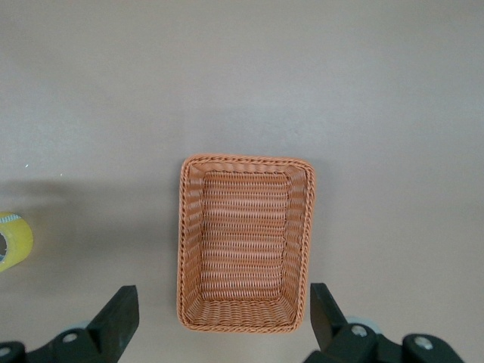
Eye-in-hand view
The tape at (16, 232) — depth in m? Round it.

0.56

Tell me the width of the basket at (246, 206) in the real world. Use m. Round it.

0.24

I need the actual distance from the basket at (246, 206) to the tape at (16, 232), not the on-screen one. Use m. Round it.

0.45

